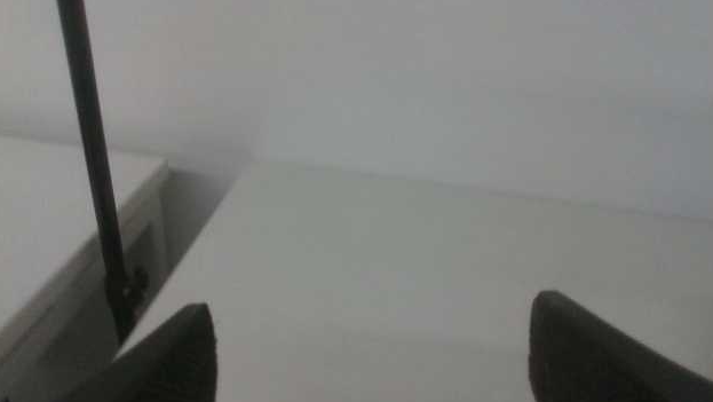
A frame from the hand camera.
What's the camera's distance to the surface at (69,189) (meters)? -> 0.585 m.
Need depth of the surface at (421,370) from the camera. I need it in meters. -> 0.406 m.
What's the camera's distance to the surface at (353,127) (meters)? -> 0.658 m.
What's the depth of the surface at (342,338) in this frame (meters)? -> 0.429 m.
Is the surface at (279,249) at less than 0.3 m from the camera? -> No.
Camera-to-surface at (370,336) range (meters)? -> 0.434 m.
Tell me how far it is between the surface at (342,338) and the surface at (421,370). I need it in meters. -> 0.069 m.
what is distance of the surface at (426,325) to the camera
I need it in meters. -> 0.447 m.
